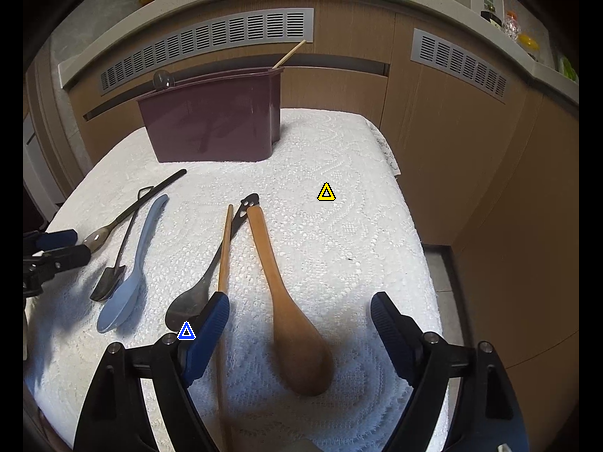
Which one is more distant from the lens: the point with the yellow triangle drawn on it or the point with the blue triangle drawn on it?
The point with the yellow triangle drawn on it sits farther back.
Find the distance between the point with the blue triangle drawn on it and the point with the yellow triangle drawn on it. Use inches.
Somewhere around 6.6 in.
